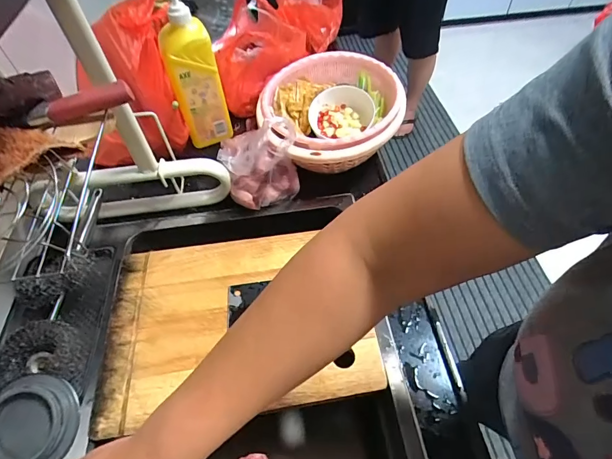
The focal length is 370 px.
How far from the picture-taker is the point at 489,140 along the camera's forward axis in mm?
206

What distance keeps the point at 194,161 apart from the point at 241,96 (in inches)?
9.29

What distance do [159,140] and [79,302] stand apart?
0.282 m

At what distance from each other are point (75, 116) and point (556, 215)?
1.594 ft

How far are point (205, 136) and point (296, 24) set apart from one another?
361mm

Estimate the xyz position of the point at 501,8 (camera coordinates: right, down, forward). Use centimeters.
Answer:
(108.8, -122.9, 202.8)

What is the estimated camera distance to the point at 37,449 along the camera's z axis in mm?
427

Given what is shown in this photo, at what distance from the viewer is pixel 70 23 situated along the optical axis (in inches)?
16.25

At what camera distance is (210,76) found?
2.111ft

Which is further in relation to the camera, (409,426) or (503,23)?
(503,23)

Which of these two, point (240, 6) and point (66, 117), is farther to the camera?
point (240, 6)

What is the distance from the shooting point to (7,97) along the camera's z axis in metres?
0.433

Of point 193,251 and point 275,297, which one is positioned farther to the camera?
point 193,251

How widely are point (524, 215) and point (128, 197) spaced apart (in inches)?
25.24

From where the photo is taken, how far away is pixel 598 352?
0.202 m

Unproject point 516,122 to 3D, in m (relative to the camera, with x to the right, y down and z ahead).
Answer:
(0.112, -0.057, 0.196)

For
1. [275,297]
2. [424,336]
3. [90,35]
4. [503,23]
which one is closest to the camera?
[275,297]

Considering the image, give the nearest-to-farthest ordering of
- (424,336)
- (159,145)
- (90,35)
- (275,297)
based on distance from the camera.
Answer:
(275,297) < (90,35) < (424,336) < (159,145)

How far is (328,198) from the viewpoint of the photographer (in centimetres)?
66.3

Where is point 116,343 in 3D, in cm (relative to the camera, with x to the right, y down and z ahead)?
(-25.4, 15.3, 51.5)

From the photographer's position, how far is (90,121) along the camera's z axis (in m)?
0.448

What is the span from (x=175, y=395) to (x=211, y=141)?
0.559 metres

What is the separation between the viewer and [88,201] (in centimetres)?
64.4
